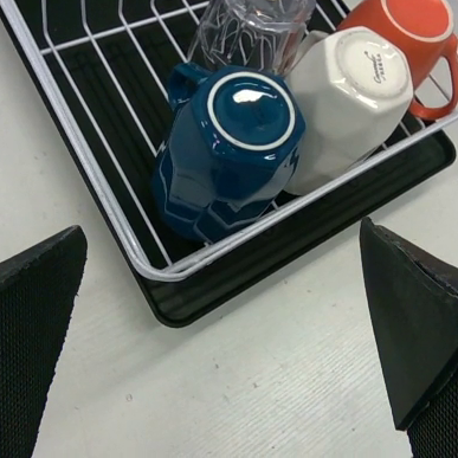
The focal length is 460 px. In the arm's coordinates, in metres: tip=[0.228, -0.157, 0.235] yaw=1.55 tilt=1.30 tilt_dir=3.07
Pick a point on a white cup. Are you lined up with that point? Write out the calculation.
White cup: pixel (349, 82)
Where the gripper would land if lowered vertically: (174, 339)
Error right in the picture ≈ 0.079 m
Error up in the picture ≈ 0.123 m
Picture right, in the arm's axes = (cos(yaw), sin(yaw)) = (cos(1.55), sin(1.55)) = (0.021, 1.000)
Picture up, in the arm's axes = (-sin(yaw), cos(yaw)) = (-1.000, 0.021)
Move = error right × picture right + error up × picture up = 0.079 × (0.021, 1.000) + 0.123 × (-1.000, 0.021) = (-0.121, 0.082) m
Goal = tip + move = (0.228, -0.157) + (-0.121, 0.082) = (0.107, -0.075) m
Length of the move = √((-0.121)² + 0.082²) = 0.146 m
Lined up (within 0.02 m)? 0.146 ≥ 0.02, so no
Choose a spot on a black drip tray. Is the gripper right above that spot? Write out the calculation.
Black drip tray: pixel (178, 303)
Where the gripper would land if lowered vertically: (174, 339)
Error right in the picture ≈ -0.001 m
Error up in the picture ≈ 0.020 m
Picture right, in the arm's axes = (cos(yaw), sin(yaw)) = (cos(1.55), sin(1.55)) = (0.021, 1.000)
Picture up, in the arm's axes = (-sin(yaw), cos(yaw)) = (-1.000, 0.021)
Move = error right × picture right + error up × picture up = -0.001 × (0.021, 1.000) + 0.020 × (-1.000, 0.021) = (-0.020, -0.001) m
Goal = tip + move = (0.228, -0.157) + (-0.020, -0.001) = (0.208, -0.158) m
Length of the move = √((-0.020)² + (-0.001)²) = 0.02002 m
Lined up (within 0.02 m)? 0.02002 ≥ 0.02, so no
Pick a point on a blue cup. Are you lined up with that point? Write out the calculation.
Blue cup: pixel (229, 155)
Where the gripper would land if lowered vertically: (174, 339)
Error right in the picture ≈ 0.011 m
Error up in the picture ≈ 0.068 m
Picture right, in the arm's axes = (cos(yaw), sin(yaw)) = (cos(1.55), sin(1.55)) = (0.021, 1.000)
Picture up, in the arm's axes = (-sin(yaw), cos(yaw)) = (-1.000, 0.021)
Move = error right × picture right + error up × picture up = 0.011 × (0.021, 1.000) + 0.068 × (-1.000, 0.021) = (-0.068, 0.012) m
Goal = tip + move = (0.228, -0.157) + (-0.068, 0.012) = (0.160, -0.145) m
Length of the move = √((-0.068)² + 0.012²) = 0.069 m
Lined up (within 0.02 m)? 0.069 ≥ 0.02, so no
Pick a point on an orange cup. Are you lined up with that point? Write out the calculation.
Orange cup: pixel (407, 11)
Where the gripper would land if lowered vertically: (174, 339)
Error right in the picture ≈ 0.133 m
Error up in the picture ≈ 0.198 m
Picture right, in the arm's axes = (cos(yaw), sin(yaw)) = (cos(1.55), sin(1.55)) = (0.021, 1.000)
Picture up, in the arm's axes = (-sin(yaw), cos(yaw)) = (-1.000, 0.021)
Move = error right × picture right + error up × picture up = 0.133 × (0.021, 1.000) + 0.198 × (-1.000, 0.021) = (-0.195, 0.137) m
Goal = tip + move = (0.228, -0.157) + (-0.195, 0.137) = (0.033, -0.020) m
Length of the move = √((-0.195)² + 0.137²) = 0.238 m
Lined up (within 0.02 m)? 0.238 ≥ 0.02, so no
